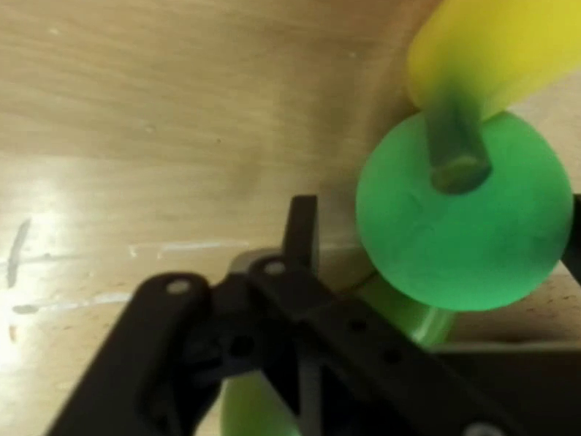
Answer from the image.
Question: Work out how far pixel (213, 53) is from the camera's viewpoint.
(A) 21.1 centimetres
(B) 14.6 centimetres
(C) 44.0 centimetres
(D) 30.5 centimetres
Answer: (B) 14.6 centimetres

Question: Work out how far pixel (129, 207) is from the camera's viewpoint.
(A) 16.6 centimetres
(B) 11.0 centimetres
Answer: (A) 16.6 centimetres

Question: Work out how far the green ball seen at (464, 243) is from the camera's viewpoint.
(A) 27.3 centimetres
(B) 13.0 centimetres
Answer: (B) 13.0 centimetres

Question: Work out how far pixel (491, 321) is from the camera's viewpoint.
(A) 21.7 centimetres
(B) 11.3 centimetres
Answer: (A) 21.7 centimetres

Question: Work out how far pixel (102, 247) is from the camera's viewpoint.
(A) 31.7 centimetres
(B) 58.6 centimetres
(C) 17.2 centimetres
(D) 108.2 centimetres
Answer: (C) 17.2 centimetres

